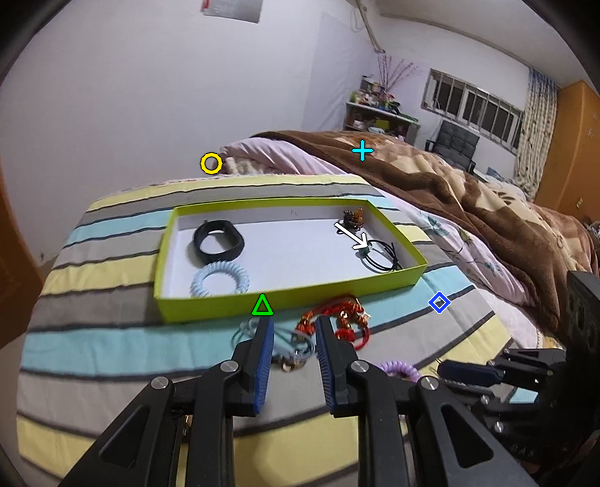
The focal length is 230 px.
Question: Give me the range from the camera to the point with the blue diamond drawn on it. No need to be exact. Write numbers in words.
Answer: Nine inches.

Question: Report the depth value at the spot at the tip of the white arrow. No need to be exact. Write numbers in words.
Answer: Eleven inches.

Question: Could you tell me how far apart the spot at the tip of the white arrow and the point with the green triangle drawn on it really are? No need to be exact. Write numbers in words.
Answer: Six inches.

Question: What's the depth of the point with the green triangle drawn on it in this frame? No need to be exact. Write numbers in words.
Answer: Seven inches.

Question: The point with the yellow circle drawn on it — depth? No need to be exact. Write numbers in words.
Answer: Fifty-two inches.

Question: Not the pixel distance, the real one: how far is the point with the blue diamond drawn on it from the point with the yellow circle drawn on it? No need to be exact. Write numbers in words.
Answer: Fifty-six inches.

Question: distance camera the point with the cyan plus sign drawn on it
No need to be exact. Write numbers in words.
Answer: Thirty inches.

